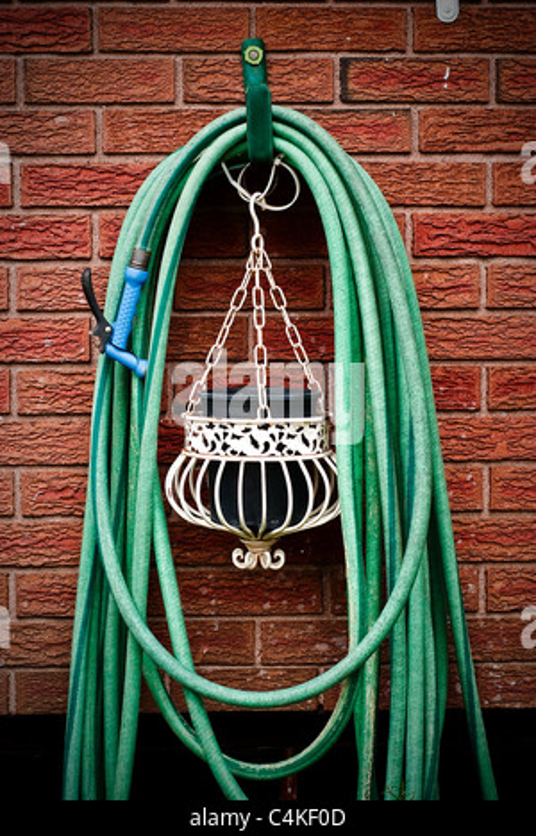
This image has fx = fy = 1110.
the metal hanging ring observed depth: 5 ft
length (the hanging planter): 2 ft
distance from camera to the coiled hose at (365, 493): 5 ft
